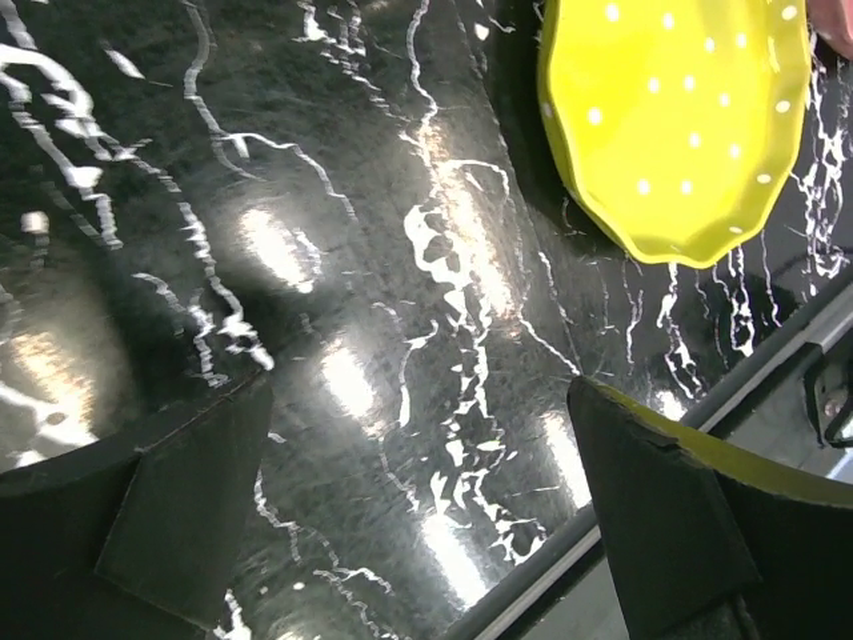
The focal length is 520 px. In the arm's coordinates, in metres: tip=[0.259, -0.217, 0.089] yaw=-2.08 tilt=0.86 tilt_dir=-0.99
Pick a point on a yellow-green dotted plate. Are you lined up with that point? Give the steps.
Yellow-green dotted plate: at (673, 99)
Going straight down, the gripper lands at: (332, 347)
Offset right in the picture ≈ 0.184 m
Offset up in the picture ≈ 0.124 m
Picture right, in the arm's axes = (cos(yaw), sin(yaw)) = (cos(-2.08), sin(-2.08)) = (-0.487, -0.873)
Picture up, in the arm's axes = (-sin(yaw), cos(yaw)) = (0.873, -0.487)
Move = offset right × picture right + offset up × picture up = 0.184 × (-0.487, -0.873) + 0.124 × (0.873, -0.487) = (0.019, -0.221) m
Target = tip + move = (0.259, -0.217) + (0.019, -0.221) = (0.278, -0.438) m
Length of the move = √(0.019² + (-0.221)²) = 0.222 m
Lined up (within 0.02 m)? 0.222 ≥ 0.02, so no
